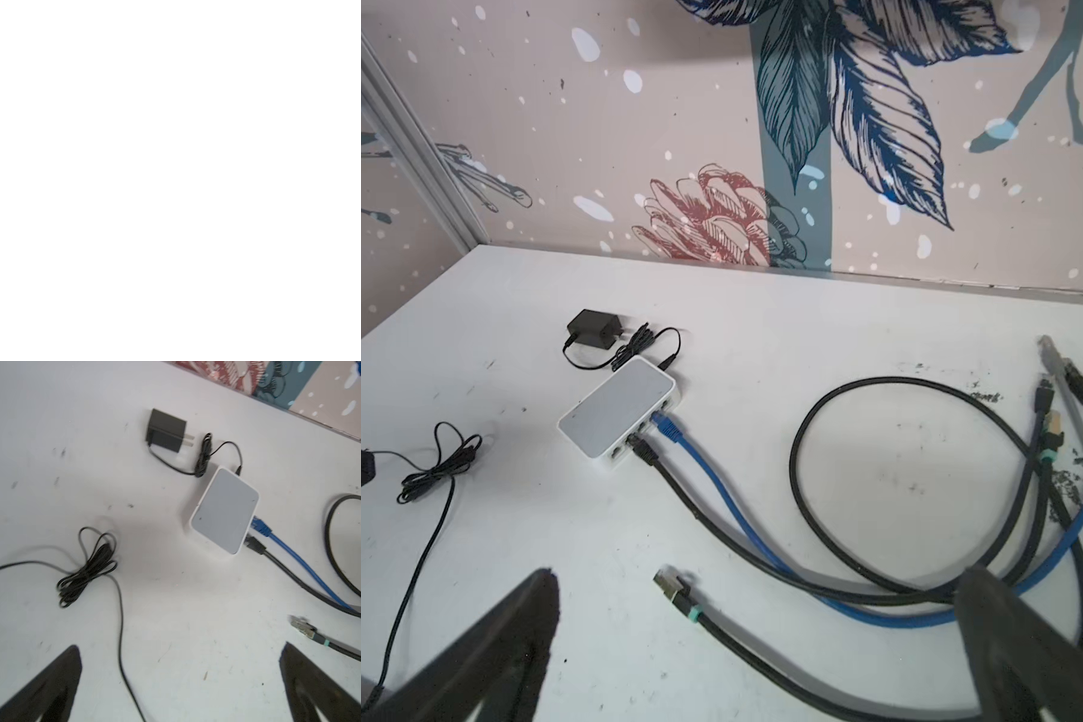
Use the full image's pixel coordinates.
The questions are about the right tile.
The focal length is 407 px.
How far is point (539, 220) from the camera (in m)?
0.67
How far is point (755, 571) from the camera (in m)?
0.30
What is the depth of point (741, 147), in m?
0.49
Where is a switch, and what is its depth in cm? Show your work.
Position in the image: (620, 409)
Endpoints: (581, 449), (660, 370)
Size in the image = √((660 − 581)² + (449 − 370)²) = 112 px
Actual size ≈ 10.0 cm
Distance = focal length × actual size ÷ size in the image = 407 × 10.0 ÷ 112 = 36.3 cm
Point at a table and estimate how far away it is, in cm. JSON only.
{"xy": [871, 325], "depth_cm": 44.9}
